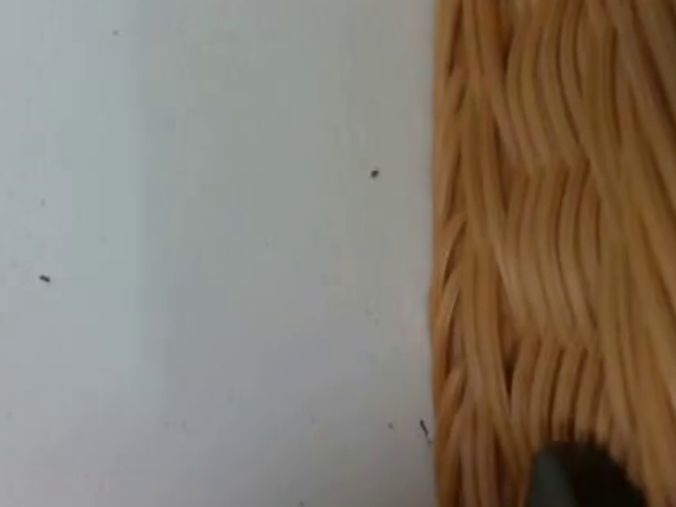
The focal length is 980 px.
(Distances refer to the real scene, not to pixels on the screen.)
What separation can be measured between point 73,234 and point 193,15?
41 mm

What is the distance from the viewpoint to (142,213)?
0.154m

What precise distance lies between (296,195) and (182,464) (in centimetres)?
4.6

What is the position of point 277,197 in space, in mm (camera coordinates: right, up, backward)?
(-10, 9, -161)

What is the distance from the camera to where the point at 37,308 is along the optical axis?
0.480ft

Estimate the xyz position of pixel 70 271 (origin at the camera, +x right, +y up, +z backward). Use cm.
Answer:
(-4.1, -0.3, -14.9)

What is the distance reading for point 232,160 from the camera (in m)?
0.159

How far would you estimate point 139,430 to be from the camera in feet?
0.495

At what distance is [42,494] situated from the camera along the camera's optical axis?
5.72 inches

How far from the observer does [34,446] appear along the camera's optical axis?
0.475 ft

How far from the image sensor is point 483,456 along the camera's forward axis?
0.468 feet

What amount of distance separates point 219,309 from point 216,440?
0.020 meters

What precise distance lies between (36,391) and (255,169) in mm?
49

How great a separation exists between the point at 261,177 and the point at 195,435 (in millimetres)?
42

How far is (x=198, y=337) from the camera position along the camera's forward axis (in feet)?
0.508

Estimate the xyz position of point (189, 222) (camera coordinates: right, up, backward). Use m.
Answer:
(-0.024, 0.005, -0.156)

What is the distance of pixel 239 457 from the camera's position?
0.156 metres
